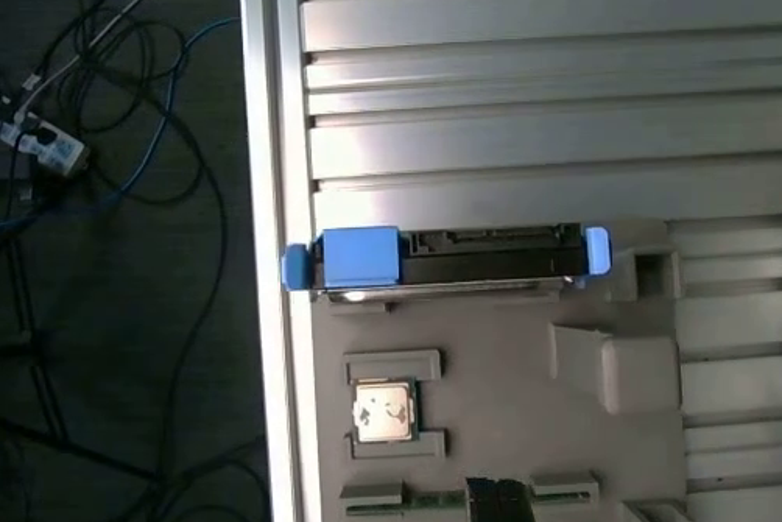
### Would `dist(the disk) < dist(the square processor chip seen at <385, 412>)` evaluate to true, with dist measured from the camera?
yes

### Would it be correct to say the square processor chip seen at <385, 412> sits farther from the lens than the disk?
yes

